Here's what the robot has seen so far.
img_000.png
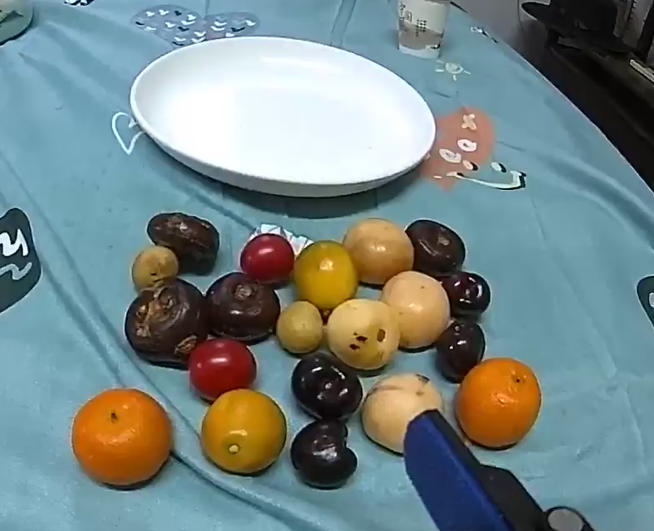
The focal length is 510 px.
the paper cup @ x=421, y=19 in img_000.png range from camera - 0.567m
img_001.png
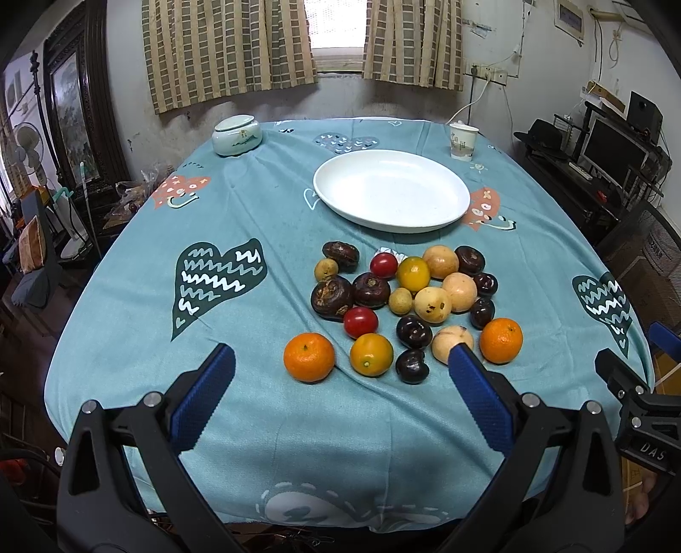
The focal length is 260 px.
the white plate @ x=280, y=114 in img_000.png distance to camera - 0.438m
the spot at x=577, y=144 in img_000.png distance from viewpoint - 0.493m
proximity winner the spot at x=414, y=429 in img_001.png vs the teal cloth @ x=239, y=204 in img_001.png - the spot at x=414, y=429 in img_001.png
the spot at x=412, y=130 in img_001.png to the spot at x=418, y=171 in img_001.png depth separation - 0.196m
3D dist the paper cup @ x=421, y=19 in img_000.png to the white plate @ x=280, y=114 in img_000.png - 0.265m
